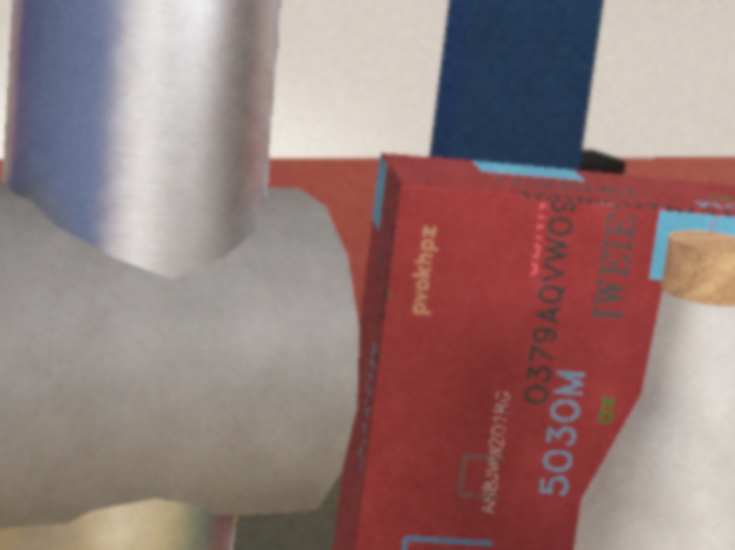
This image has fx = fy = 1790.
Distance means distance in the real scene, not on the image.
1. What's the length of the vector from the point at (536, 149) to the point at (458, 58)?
0.214 m
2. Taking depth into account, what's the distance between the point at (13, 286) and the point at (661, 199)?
0.262 m
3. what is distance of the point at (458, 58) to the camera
2.686 m
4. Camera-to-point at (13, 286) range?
0.516 m
